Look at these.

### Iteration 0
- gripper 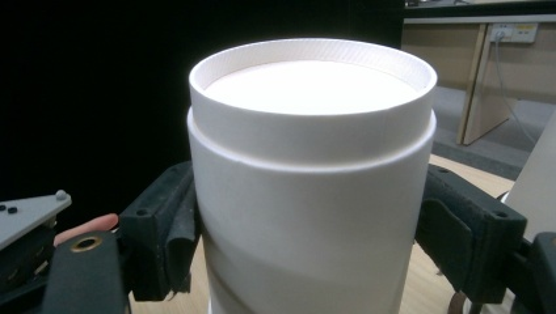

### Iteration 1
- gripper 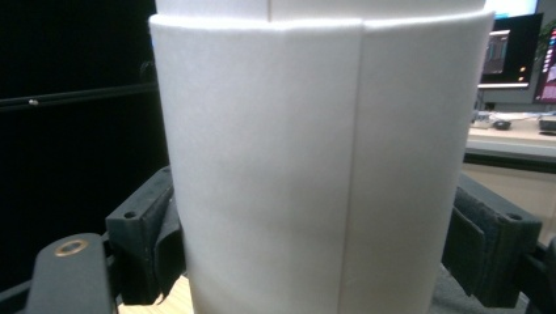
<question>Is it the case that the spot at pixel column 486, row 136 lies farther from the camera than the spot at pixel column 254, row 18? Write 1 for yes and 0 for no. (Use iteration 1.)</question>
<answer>1</answer>
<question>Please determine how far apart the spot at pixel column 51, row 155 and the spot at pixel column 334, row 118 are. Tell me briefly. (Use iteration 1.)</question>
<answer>That's roughly 119.5 centimeters.</answer>
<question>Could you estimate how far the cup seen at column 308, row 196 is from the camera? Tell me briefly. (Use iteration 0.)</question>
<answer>5.5 centimeters.</answer>
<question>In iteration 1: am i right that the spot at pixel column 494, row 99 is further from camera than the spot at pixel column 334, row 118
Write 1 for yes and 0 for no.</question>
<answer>1</answer>
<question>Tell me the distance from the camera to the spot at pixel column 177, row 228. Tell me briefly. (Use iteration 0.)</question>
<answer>About 7.0 centimeters.</answer>
